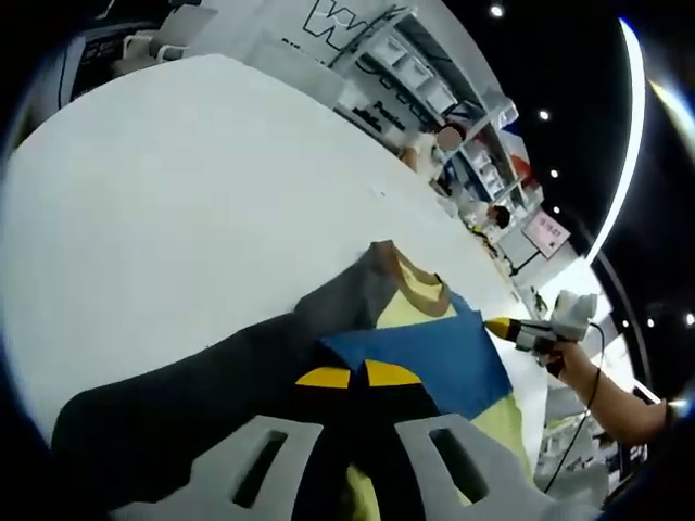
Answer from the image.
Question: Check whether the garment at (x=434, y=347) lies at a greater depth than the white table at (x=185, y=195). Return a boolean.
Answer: true

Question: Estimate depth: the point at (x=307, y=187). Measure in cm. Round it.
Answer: I'd estimate 23 cm.

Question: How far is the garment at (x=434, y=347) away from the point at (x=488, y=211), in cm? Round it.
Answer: 234 cm

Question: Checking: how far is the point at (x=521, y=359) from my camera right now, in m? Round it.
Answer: Roughly 0.44 m from the viewpoint.

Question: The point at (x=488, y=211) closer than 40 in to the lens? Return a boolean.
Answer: false

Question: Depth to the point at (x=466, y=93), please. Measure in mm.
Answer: Maybe 1880 mm.

